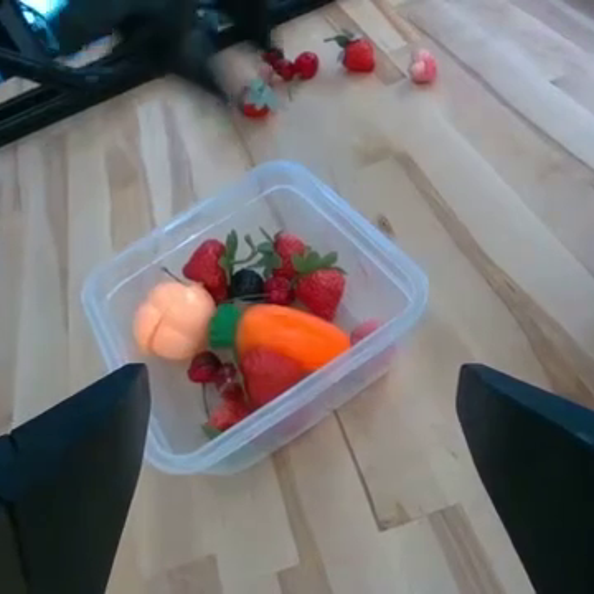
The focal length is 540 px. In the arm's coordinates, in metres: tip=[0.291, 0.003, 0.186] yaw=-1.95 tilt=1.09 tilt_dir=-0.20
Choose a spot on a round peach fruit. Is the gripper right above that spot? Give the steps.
Round peach fruit: pixel (170, 317)
Where the gripper would land: (419, 588)
Offset right in the image ≈ -0.125 m
Offset up in the image ≈ 0.154 m
Image right, in the arm's axes = (cos(yaw), sin(yaw)) = (cos(-1.95), sin(-1.95)) = (-0.370, -0.929)
Image up, in the arm's axes = (-sin(yaw), cos(yaw)) = (0.929, -0.370)
Move = offset right · image right + offset up · image up = -0.125 · (-0.370, -0.929) + 0.154 · (0.929, -0.370) = (0.189, 0.059) m
Goal = tip + move = (0.291, 0.003) + (0.189, 0.059) = (0.480, 0.062) m
Distance to move = √(0.189² + 0.059²) = 0.198 m
Lined up (within 0.02 m)? 0.198 ≥ 0.02, so no
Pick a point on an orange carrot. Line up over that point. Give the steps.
Orange carrot: pixel (287, 335)
Where the gripper would land: (419, 588)
Offset right in the image ≈ -0.051 m
Offset up in the image ≈ 0.130 m
Image right, in the arm's axes = (cos(yaw), sin(yaw)) = (cos(-1.95), sin(-1.95)) = (-0.370, -0.929)
Image up, in the arm's axes = (-sin(yaw), cos(yaw)) = (0.929, -0.370)
Move = offset right · image right + offset up · image up = -0.051 · (-0.370, -0.929) + 0.130 · (0.929, -0.370) = (0.140, -0.001) m
Goal = tip + move = (0.291, 0.003) + (0.140, -0.001) = (0.431, 0.002) m
Distance to move = √(0.140² + (-0.001)²) = 0.140 m
Already lined up (within 0.02 m)? 0.140 ≥ 0.02, so no
